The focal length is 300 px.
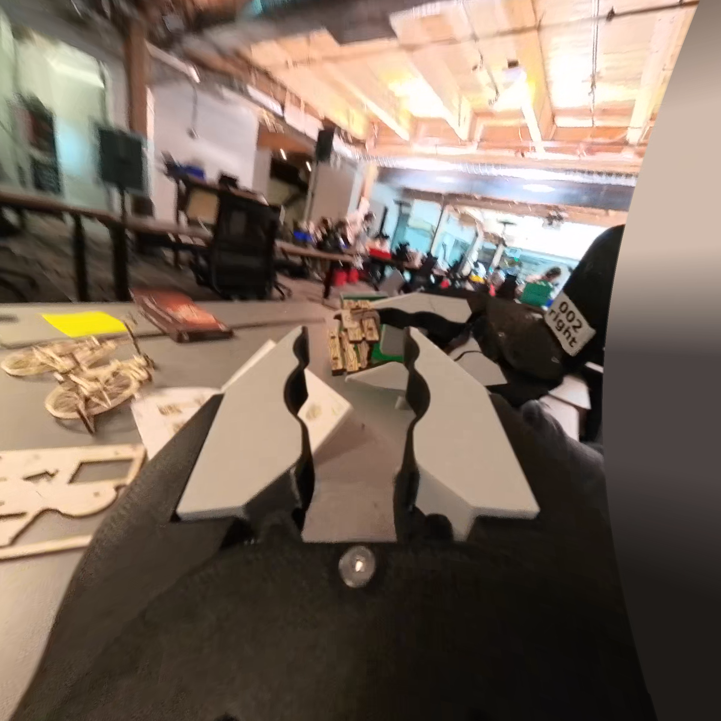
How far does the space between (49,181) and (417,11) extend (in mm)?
5770

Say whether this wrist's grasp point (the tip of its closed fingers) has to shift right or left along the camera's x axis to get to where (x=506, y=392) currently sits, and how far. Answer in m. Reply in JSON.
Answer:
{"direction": "right", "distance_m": 0.092}

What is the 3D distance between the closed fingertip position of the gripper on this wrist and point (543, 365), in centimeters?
13.9

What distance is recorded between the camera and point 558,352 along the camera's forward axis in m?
0.221

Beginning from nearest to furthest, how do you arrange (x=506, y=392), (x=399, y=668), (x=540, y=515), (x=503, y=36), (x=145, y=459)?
(x=399, y=668) → (x=540, y=515) → (x=506, y=392) → (x=145, y=459) → (x=503, y=36)

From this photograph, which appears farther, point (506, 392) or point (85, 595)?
point (506, 392)

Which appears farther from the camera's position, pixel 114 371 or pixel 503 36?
pixel 503 36

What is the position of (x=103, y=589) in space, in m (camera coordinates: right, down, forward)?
(-0.043, 0.038, 0.050)

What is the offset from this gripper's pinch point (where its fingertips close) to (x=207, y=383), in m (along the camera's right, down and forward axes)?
(-0.194, 0.045, 0.231)

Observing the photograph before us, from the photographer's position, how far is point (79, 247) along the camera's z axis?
1994 mm

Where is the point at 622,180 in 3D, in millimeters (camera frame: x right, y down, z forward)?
(3847, -2650, 4443)

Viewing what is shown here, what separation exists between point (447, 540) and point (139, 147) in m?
2.307

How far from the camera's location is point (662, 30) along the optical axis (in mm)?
2596

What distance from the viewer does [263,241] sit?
2.193 metres

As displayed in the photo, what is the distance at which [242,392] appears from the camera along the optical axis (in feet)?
0.304

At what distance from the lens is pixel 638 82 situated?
3.606 meters

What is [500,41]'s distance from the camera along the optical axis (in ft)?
11.306

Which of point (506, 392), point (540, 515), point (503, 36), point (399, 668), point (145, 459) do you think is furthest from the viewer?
point (503, 36)

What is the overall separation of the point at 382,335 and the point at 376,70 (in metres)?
6.122

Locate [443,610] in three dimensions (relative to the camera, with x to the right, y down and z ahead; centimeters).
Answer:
(1.2, 3.7, 4.5)

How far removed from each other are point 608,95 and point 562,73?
0.748m

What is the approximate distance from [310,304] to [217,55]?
5.923m

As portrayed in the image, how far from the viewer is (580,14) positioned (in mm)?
2905

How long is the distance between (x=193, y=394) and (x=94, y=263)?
427.3 cm

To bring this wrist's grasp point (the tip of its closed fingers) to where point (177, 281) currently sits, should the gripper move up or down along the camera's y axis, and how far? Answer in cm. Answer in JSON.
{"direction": "up", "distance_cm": 90.9}

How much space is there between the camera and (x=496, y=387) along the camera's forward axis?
0.624 ft

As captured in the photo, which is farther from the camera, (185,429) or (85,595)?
(185,429)
